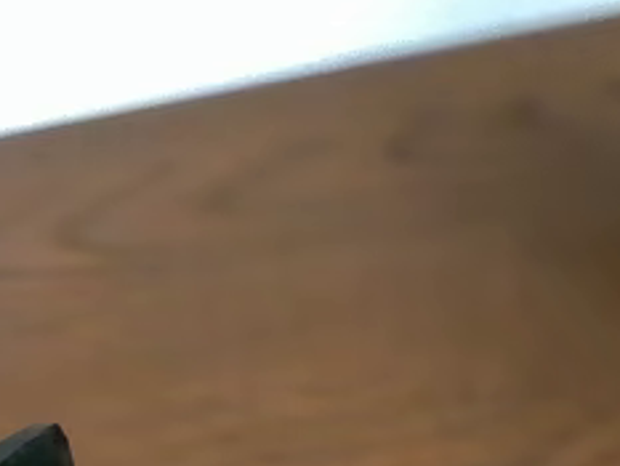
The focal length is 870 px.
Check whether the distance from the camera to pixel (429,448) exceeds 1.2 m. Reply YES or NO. NO
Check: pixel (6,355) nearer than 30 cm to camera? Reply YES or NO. NO
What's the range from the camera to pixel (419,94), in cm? Looks like 64.5 cm.
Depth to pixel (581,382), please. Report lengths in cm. Its depth is about 50.4 cm.
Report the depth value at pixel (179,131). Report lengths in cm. That's 68.5 cm.
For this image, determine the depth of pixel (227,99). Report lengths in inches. Approximately 27.2 in.
